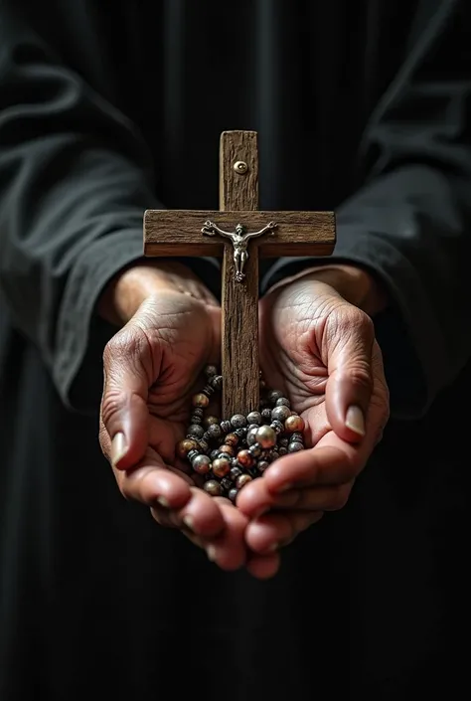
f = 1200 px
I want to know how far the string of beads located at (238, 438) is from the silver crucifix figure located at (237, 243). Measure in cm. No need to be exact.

12 centimeters.

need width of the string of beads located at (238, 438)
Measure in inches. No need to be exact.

3 inches.

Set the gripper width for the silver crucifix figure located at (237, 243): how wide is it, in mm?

40 millimeters.

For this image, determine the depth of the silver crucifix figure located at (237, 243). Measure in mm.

727 millimeters.

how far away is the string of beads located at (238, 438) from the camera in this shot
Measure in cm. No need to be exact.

69 centimeters.

